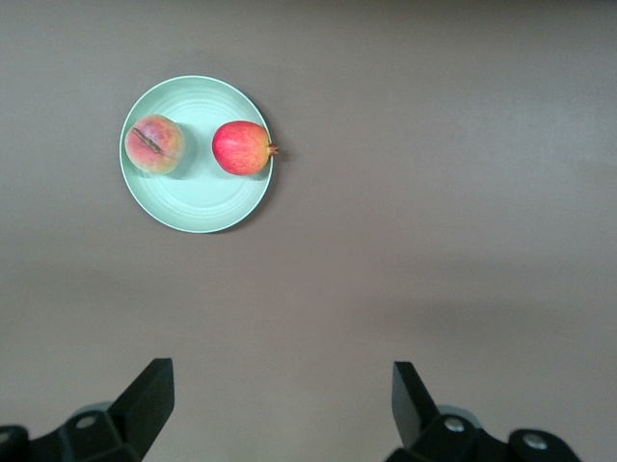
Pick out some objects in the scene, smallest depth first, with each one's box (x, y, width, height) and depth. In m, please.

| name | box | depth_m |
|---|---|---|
| peach | [124, 115, 61, 59] | 0.508 |
| mint green plate | [120, 76, 153, 157] | 0.574 |

